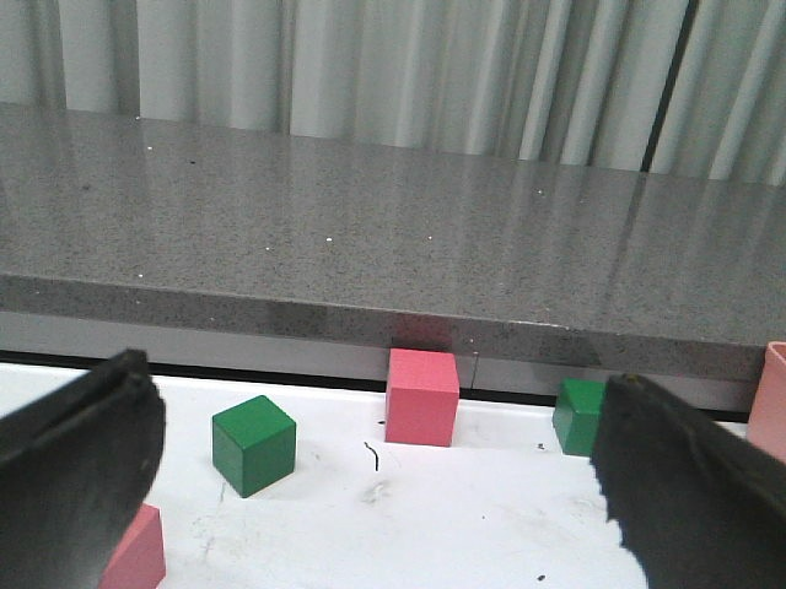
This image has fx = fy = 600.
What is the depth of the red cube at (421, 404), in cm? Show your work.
Actual size ~ 8.1 cm
Edges: (418, 443), (426, 351)
Size in the image = sqrt((426 - 418)**2 + (443 - 351)**2) = 92 px
Depth = focal length * actual size / size in the image = 600 * 8.1 / 92 = 52.8 cm
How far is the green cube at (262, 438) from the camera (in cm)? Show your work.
Actual size ~ 7.5 cm
Edges: (213, 464), (294, 423)
Size in the image = sqrt((294 - 213)**2 + (464 - 423)**2) = 91 px
Depth = focal length * actual size / size in the image = 600 * 7.5 / 91 = 49.5 cm
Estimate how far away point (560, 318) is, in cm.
57.5
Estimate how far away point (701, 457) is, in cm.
7.5
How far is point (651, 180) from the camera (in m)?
1.09
